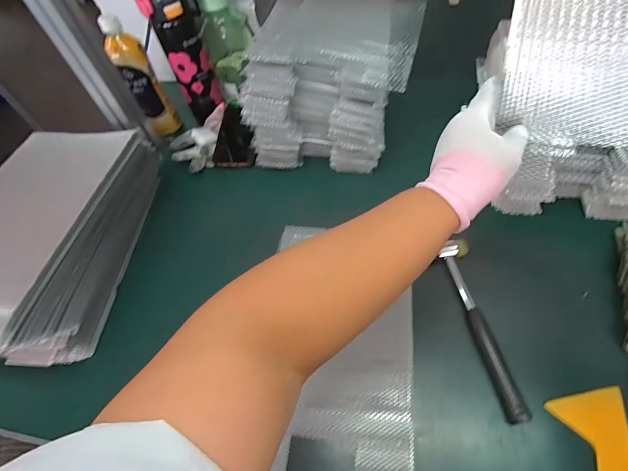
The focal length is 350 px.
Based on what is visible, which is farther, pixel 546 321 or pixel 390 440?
pixel 546 321

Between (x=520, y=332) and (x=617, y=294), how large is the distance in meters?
0.128

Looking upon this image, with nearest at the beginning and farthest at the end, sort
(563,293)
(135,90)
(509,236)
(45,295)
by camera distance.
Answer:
1. (45,295)
2. (563,293)
3. (509,236)
4. (135,90)

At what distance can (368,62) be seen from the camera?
0.483 metres

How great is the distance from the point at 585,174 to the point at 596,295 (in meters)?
0.183

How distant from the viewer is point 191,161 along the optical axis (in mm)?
663

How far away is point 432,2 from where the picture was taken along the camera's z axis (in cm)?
94.5

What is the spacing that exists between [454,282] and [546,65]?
0.292m

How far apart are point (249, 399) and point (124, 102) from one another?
0.580 meters

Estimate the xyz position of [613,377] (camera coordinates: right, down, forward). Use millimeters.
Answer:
(362, 172, 401)

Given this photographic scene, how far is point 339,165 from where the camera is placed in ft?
1.977

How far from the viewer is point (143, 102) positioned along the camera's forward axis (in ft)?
2.238

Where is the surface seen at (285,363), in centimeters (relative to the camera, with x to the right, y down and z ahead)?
(-1.8, 8.4, 23.1)

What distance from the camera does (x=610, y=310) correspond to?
0.427 metres

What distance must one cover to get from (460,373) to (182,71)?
680 mm

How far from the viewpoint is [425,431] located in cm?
38.6

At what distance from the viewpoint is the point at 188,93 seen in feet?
2.295

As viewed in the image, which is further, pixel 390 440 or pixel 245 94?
pixel 245 94

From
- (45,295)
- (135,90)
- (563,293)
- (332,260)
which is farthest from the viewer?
(135,90)

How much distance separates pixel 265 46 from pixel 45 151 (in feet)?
1.540

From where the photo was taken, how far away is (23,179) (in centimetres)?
63.0

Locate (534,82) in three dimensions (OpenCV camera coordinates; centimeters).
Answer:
(27.0, -18.6, 40.9)

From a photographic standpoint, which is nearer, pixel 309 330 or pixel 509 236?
pixel 309 330
